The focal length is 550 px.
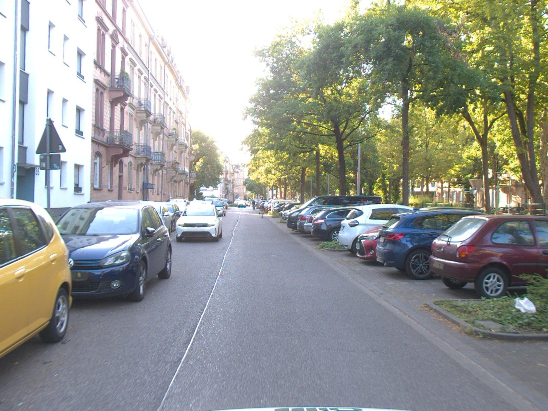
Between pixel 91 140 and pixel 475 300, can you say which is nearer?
pixel 475 300

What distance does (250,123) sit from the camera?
34060 mm

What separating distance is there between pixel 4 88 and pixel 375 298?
17394mm

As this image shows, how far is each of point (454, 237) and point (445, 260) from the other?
48cm

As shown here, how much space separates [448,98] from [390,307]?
1133 cm

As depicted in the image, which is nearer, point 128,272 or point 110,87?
point 128,272

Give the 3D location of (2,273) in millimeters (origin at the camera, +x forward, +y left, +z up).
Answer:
(4599, 2220, -527)

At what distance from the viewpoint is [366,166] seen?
64.6 metres

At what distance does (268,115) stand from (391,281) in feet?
77.6

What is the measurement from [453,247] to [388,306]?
5.58 ft

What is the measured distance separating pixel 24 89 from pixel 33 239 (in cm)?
2018

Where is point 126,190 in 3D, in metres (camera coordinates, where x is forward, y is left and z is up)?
(42.93, 11.37, 1.07)

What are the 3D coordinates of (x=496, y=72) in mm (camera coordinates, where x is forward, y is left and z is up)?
(19866, -8096, 4612)

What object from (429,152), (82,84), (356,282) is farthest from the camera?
(429,152)

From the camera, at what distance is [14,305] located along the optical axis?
4675mm

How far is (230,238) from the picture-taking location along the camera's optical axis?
24.7m

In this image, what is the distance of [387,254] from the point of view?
12.0m

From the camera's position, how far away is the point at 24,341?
5.03m

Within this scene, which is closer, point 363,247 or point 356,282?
point 356,282

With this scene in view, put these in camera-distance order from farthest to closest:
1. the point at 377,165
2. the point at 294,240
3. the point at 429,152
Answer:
the point at 377,165
the point at 429,152
the point at 294,240

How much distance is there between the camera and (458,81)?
18.7 m

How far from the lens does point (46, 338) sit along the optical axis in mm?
5961

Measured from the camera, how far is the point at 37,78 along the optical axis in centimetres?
2403
